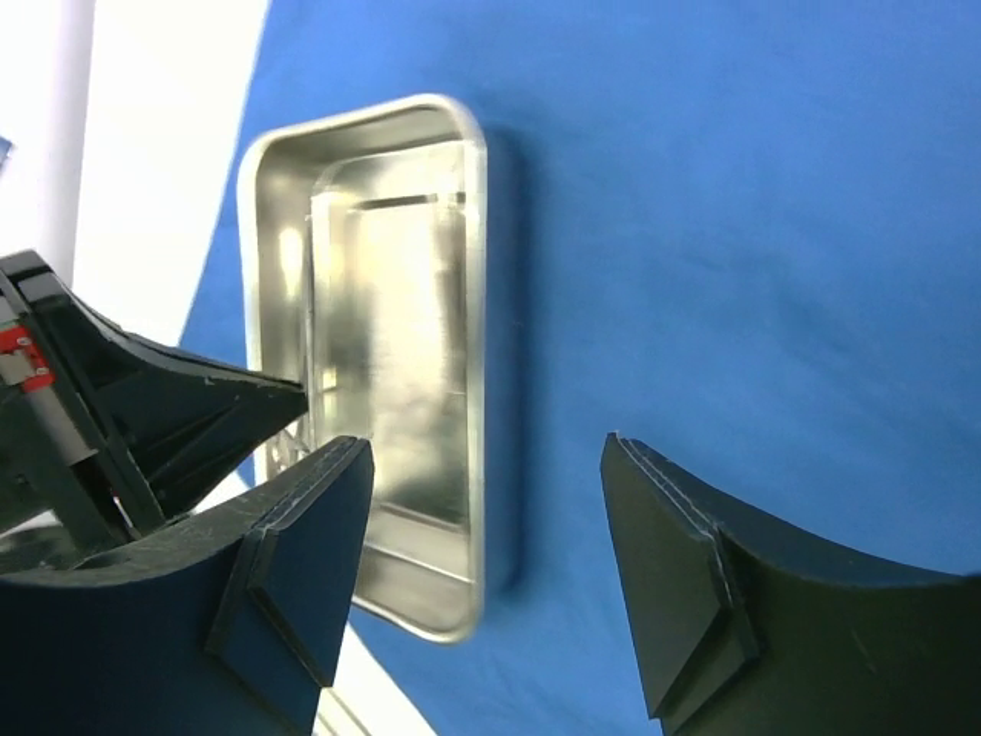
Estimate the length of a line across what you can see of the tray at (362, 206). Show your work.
Real size ≈ 23.6 cm
Opposite edges: (365, 110), (401, 625)
Apparent size = sqrt((401 - 365)^2 + (625 - 110)^2) = 516 px
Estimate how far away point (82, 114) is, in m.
0.545
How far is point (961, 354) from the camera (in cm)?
18.1
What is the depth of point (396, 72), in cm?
30.1
